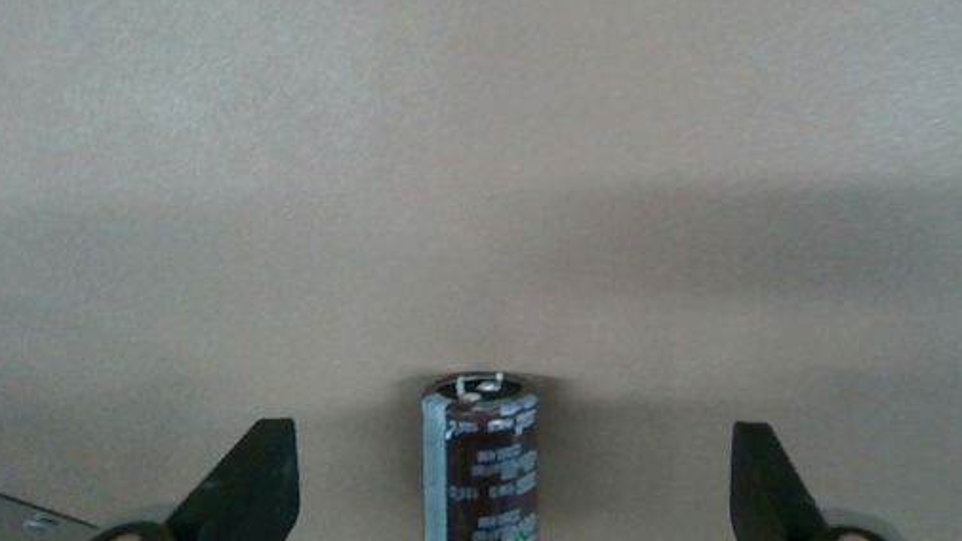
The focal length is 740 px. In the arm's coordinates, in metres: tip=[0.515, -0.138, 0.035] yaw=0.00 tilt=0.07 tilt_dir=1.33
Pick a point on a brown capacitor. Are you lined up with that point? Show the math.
Brown capacitor: at (479, 480)
Spot straight below the gripper: (516, 438)
Gap right in the image ≈ -0.009 m
Gap up in the image ≈ -0.010 m
Image right, in the arm's axes = (cos(yaw), sin(yaw)) = (cos(0.00), sin(0.00)) = (1.000, 0.000)
Image up, in the arm's axes = (-sin(yaw), cos(yaw)) = (0.000, 1.000)
Move = gap right · image right + gap up · image up = -0.009 · (1.000, 0.000) + (-0.010) · (0.000, 1.000) = (-0.009, -0.010) m
Target = tip + move = (0.515, -0.138) + (-0.009, -0.010) = (0.506, -0.148) m
Distance to move = √((-0.009)² + (-0.010)²) = 0.013 m
Lined up (within 0.02 m)? 0.013 < 0.02, so yes
